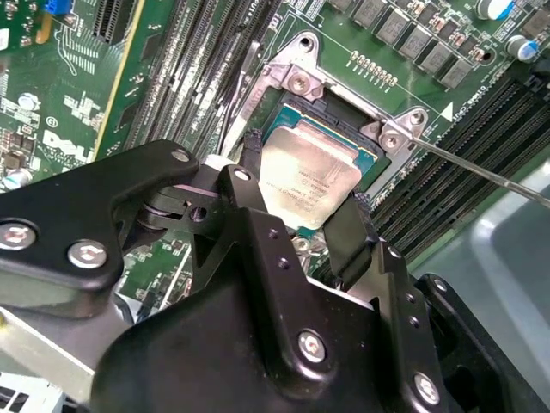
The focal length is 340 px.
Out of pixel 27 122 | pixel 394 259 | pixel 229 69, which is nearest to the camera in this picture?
pixel 394 259

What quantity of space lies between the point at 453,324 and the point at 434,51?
9.4 centimetres

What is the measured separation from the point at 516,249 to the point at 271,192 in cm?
11.3

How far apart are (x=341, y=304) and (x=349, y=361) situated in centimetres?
1.7

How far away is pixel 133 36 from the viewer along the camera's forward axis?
0.337ft

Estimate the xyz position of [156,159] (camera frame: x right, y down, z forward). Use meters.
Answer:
(-0.033, -0.013, 0.097)

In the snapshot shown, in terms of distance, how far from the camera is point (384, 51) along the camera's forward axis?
0.130 meters

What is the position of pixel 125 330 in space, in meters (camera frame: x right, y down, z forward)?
(-0.026, 0.022, 0.060)

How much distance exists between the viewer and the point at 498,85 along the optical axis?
0.135 metres

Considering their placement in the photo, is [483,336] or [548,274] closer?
[483,336]

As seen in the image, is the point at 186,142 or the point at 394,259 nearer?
the point at 394,259

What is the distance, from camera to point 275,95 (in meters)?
0.142

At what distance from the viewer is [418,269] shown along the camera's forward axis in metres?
0.191

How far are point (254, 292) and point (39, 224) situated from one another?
0.140 feet

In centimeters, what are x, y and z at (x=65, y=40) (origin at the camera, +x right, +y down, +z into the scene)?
(-8.3, -6.6, 13.5)

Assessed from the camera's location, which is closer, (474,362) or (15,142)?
(474,362)

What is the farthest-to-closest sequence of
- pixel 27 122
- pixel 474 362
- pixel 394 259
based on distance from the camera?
1. pixel 27 122
2. pixel 394 259
3. pixel 474 362

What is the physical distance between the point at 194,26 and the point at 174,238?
0.366 ft

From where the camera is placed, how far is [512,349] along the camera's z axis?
0.430ft

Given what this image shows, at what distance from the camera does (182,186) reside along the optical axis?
0.326 ft

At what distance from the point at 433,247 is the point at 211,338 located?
0.507ft

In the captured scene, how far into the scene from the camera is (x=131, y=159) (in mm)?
91

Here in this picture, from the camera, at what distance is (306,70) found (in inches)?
5.22
